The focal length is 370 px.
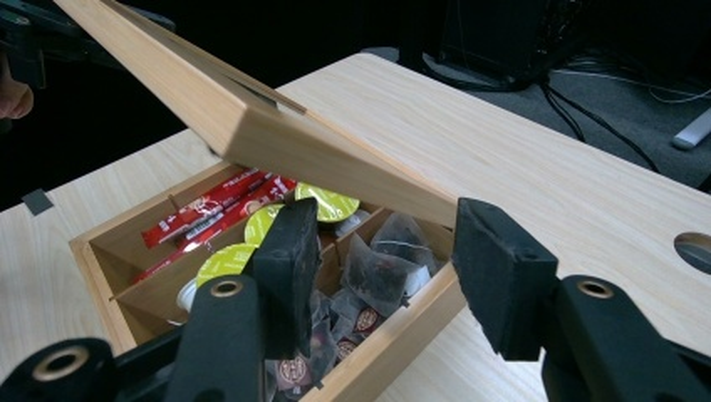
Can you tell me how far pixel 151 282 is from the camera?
25.6 cm

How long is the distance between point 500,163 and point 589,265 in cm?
15.0

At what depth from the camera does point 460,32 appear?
1690 mm

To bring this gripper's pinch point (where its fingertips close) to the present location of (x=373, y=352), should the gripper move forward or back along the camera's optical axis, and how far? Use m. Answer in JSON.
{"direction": "forward", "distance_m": 0.096}

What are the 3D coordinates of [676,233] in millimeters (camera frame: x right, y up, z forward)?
(306, -32, 344)

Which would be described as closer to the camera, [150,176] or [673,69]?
[150,176]

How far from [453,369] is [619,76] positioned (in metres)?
2.04

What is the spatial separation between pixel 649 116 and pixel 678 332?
5.427 feet

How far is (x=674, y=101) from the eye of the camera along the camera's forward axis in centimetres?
156.3

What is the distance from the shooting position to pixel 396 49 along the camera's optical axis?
179.5 cm

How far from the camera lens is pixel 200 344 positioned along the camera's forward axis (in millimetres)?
53

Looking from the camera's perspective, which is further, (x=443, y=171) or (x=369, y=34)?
(x=369, y=34)

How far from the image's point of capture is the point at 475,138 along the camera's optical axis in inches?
18.27

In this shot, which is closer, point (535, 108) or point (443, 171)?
point (443, 171)

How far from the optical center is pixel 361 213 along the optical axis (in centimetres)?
32.4

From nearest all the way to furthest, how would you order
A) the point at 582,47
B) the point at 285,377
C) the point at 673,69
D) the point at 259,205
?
1. the point at 285,377
2. the point at 259,205
3. the point at 673,69
4. the point at 582,47

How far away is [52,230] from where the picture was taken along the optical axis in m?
0.40

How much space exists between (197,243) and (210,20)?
91.4 centimetres

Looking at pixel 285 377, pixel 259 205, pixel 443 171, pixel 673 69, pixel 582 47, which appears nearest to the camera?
pixel 285 377

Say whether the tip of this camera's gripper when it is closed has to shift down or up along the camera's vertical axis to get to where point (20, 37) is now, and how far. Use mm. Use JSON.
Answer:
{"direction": "up", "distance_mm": 92}

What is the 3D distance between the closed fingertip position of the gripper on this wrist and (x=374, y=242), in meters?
0.17

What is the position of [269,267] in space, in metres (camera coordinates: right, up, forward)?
(-0.017, -0.013, 0.070)

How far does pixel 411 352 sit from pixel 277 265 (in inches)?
8.61

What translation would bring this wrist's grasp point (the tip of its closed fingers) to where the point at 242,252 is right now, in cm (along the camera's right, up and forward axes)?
(-8.9, -3.0, 14.6)

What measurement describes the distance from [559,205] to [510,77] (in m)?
1.54

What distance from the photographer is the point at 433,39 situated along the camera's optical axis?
1.79 m

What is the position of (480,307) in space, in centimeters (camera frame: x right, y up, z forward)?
(2.8, -2.4, 8.2)
